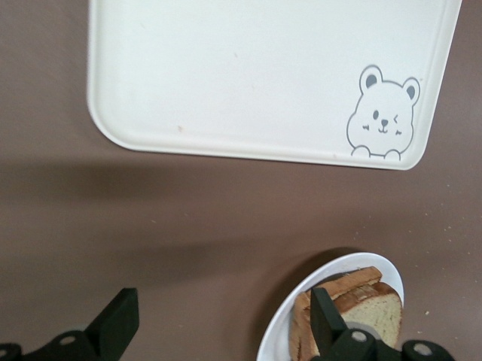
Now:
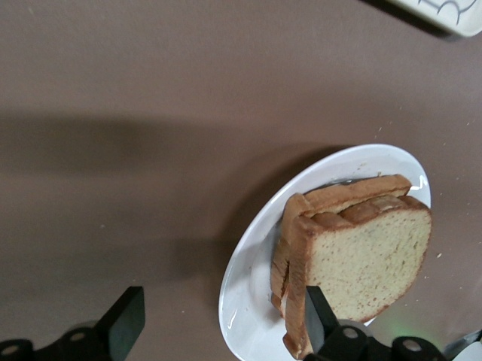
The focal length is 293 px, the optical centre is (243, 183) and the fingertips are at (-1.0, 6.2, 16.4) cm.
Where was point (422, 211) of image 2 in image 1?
[390, 294]
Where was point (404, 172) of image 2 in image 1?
[377, 265]
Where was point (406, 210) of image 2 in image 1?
[377, 296]
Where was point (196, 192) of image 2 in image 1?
[236, 295]
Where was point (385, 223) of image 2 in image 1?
[364, 307]
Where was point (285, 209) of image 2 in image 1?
[294, 303]
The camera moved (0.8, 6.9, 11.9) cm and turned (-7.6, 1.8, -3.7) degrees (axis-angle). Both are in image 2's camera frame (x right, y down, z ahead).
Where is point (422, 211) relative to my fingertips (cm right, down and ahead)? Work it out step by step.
In image 1: (390, 294)
Lens distortion: small
With the camera's turn undone = (390, 294) rotated by (7.6, -1.8, 3.7) degrees = (367, 259)
Disparity in x = 367 − 422 = -55 px
Pixels from centre = 367 − 243 = 124 px
Depth = (focal length × move right − pixels from centre × move ahead) ÷ disparity = (293 × 0.8 − 124 × 11.9) ÷ (-55) = (234.4 − 1475.6) ÷ (-55) = -1241.2 ÷ (-55) = 22.6 cm
Right of the camera = (x − centre x) × depth ÷ focal length = (422 − 243) × 22.6 ÷ 293 = 13.8 cm
Down from the camera = (y − centre y) × depth ÷ focal length = (211 − 183) × 22.6 ÷ 293 = 2.2 cm
Offset = (right, down, depth) − fingertips = (13.8, 2.2, 22.6) − (-1.0, 6.2, 16.4) = (14.8, -4.0, 6.2) cm
If I closed now, would that point be between the fingertips? no
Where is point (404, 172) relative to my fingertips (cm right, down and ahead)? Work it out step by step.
In image 1: (377, 265)
Lens distortion: small
With the camera's turn undone = (377, 265) rotated by (7.6, -1.8, 3.7) degrees = (358, 231)
Disparity in y = 231 − 172 = 59 px
Pixels from centre = 231 − 183 = 48 px
Depth = (focal length × move down − pixels from centre × move ahead) ÷ disparity = (293 × 6.9 − 48 × 11.9) ÷ 59 = (2021.7 − 571.2) ÷ 59 = 1450.5 ÷ 59 = 24.6 cm
Right of the camera ≈ 13.7 cm
Down from the camera ≈ -1.0 cm
Offset = (right, down, depth) − fingertips = (13.7, -1.0, 24.6) − (-1.0, 6.2, 16.4) = (14.7, -7.2, 8.2) cm
If I closed now, would that point be between the fingertips? no
